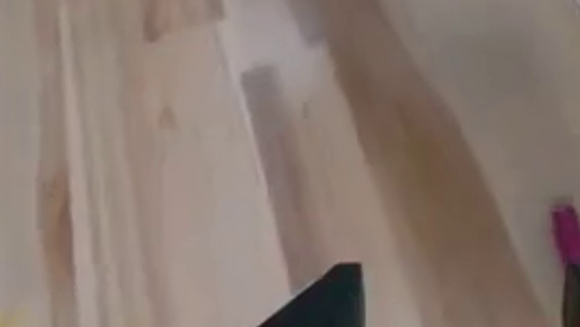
> farther from camera: the spot at <544, 40> than the spot at <146, 48>?
A: Yes
B: No
B
> Checking: how far is the spot at <215, 206> from my camera right now?
A: 31 centimetres
B: 13 centimetres
C: 20 centimetres
A
> How far apart are the spot at <565, 20> and the spot at <425, 193> in real space, point to point?
A: 11 centimetres
B: 7 centimetres
C: 18 centimetres
A
> What's the depth of the spot at <74, 237> in this frame?
A: 33 centimetres
B: 7 centimetres
C: 15 centimetres
A
> dist the spot at <146, 48> to the spot at <544, 40>?
A: 11 centimetres
B: 20 centimetres
B
> Could you estimate how far the spot at <442, 124> is from the camera?
A: 16 centimetres
B: 30 centimetres
B
> Guess how far the spot at <565, 20> is from the lens.
A: 31 centimetres
B: 16 centimetres
A
